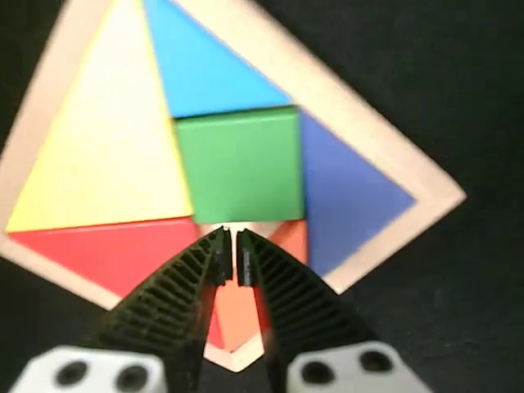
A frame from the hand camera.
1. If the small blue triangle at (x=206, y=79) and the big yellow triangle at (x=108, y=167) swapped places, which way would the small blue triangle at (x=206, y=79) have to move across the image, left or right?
Left.
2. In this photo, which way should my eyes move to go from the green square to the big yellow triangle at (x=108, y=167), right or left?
Left.
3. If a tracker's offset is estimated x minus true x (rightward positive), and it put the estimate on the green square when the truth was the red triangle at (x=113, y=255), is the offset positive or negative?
Positive.
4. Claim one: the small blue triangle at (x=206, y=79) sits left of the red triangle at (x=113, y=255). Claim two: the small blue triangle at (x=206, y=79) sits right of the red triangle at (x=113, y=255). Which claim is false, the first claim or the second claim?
The first claim.
